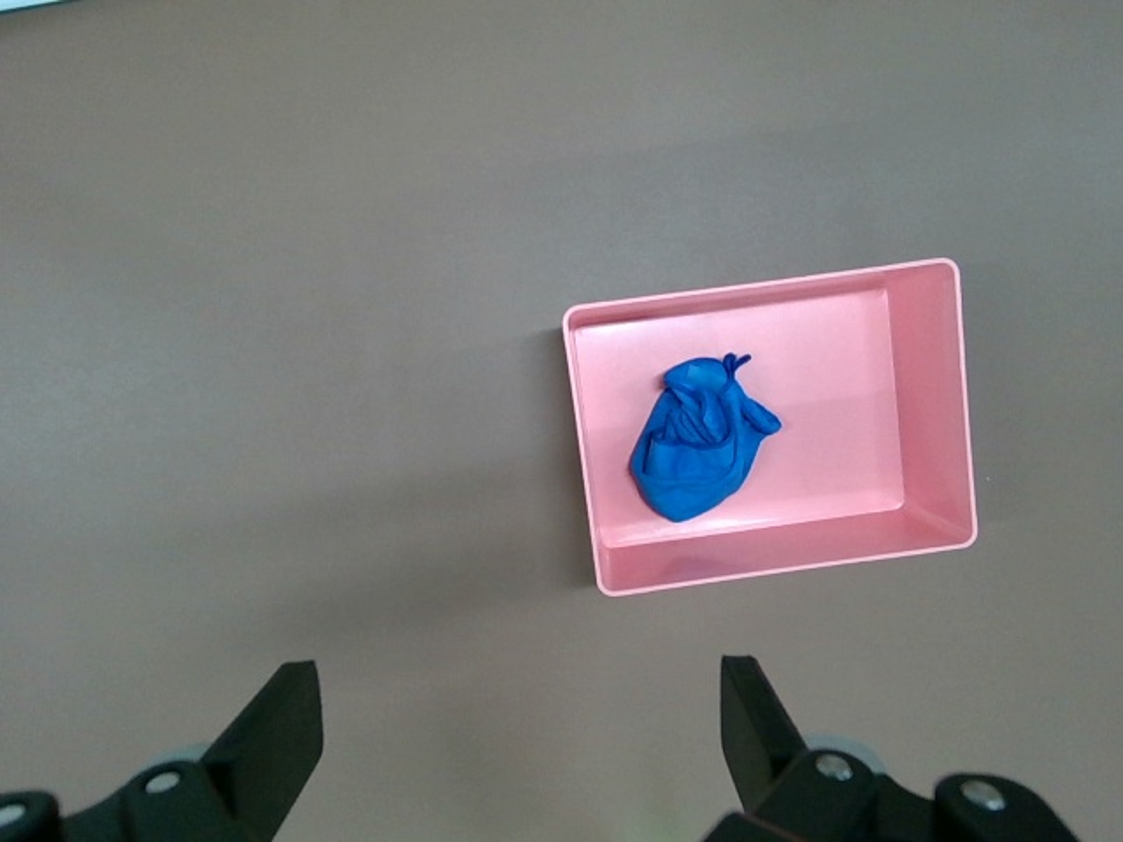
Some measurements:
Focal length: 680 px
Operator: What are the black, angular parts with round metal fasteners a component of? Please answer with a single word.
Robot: Gripper
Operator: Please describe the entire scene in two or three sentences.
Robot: A shallow pink container sits slightly tilted on a smooth grey surface, and a crumpled blue bundle of soft material lies inside it. Two black gripper fingers extend into view from the bottom of the image. The rest of the surface is largely empty, with soft shadows to the left of the container.
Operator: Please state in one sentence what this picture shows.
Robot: The picture shows a bundled blue item resting inside a pink rectangular container on a plain grey surface, with dark gripper fingers visible along the bottom edge.
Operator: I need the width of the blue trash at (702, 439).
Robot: It's about 4.2 inches across.
